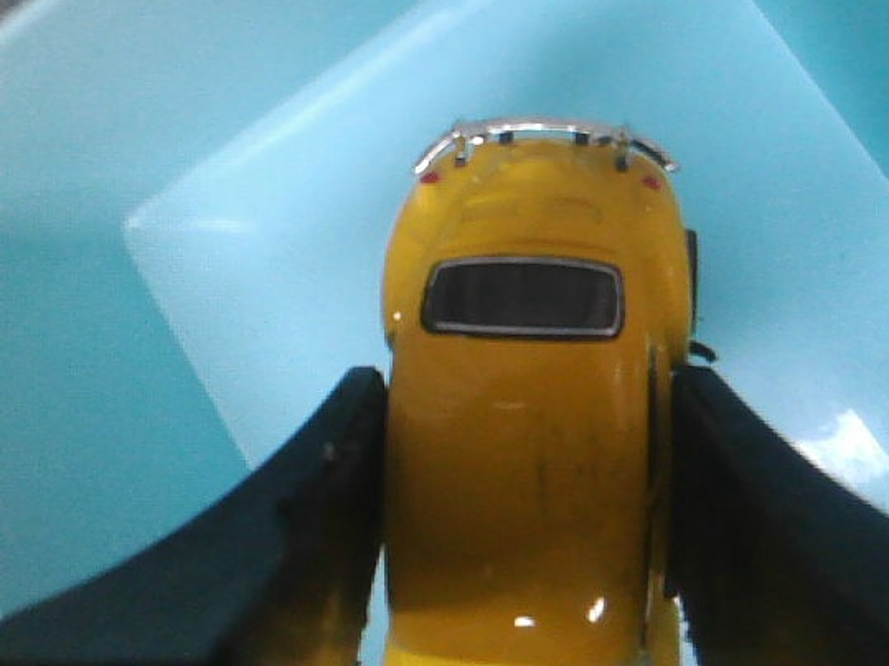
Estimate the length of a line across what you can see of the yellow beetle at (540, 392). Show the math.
Actual size ≈ 3.4 cm
Endpoints: (391, 392), (668, 392)
Size in the image = 668 − 391 = 277 px
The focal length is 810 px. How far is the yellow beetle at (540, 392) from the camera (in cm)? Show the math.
Depth = focal length × actual size / size in the image = 810 × 3.4 / 277 = 9.9 cm
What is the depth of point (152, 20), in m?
0.187
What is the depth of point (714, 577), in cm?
6.3
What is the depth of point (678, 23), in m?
0.246
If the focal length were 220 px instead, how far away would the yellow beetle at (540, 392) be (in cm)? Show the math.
Depth = focal length × actual size / size in the image = 220 × 3.4 / 277 = 2.7 cm
